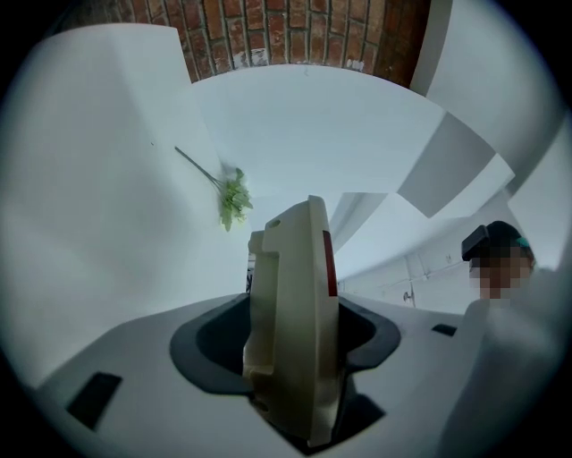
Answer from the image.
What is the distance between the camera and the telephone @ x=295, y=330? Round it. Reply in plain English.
I'd estimate 0.08 metres.
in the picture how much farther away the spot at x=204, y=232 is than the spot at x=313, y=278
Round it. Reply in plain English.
My estimate is 0.21 metres.
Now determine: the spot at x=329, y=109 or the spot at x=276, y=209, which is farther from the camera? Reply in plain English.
The spot at x=276, y=209, it's more distant.
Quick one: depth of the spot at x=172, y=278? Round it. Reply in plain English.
Depth: 0.18 metres.
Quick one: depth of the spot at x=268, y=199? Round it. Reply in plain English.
0.80 metres, roughly.
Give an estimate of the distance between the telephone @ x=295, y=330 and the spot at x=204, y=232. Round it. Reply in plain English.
0.31 metres
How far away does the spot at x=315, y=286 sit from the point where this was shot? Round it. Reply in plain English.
Its depth is about 0.08 metres.
